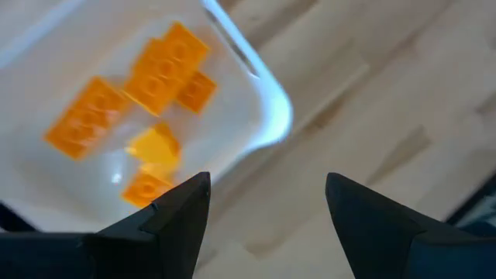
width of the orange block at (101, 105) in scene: 0.04 meters
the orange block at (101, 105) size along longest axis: 0.07 meters
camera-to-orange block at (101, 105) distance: 0.21 meters
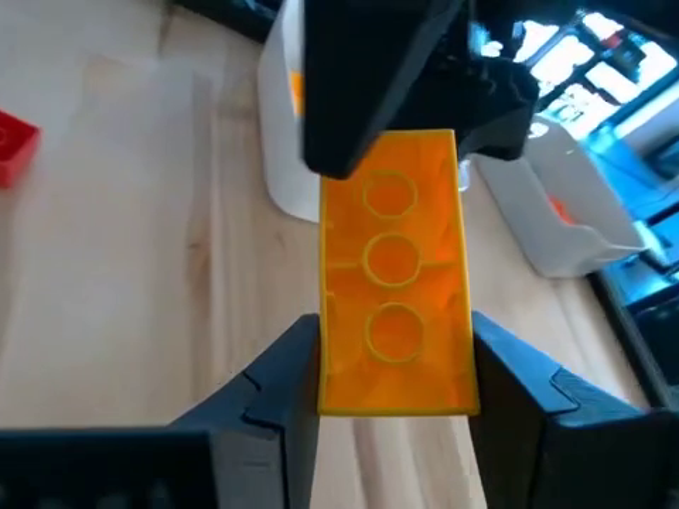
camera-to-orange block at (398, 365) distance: 0.09 meters
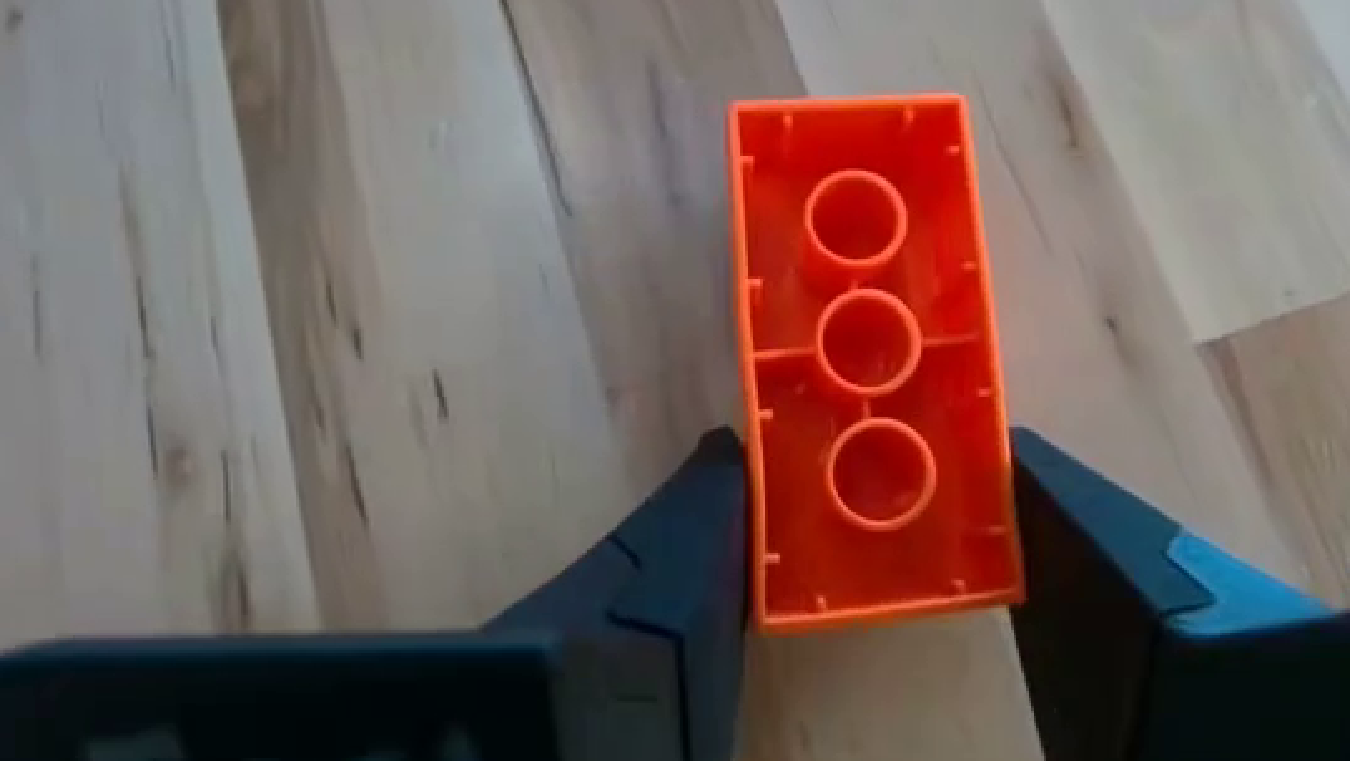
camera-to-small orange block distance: 0.10 meters
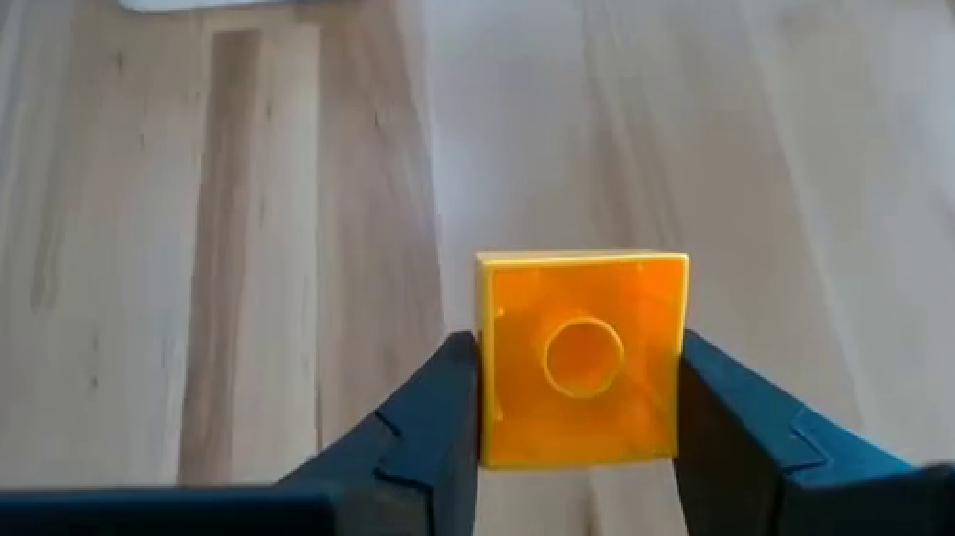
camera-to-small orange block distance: 0.09 meters
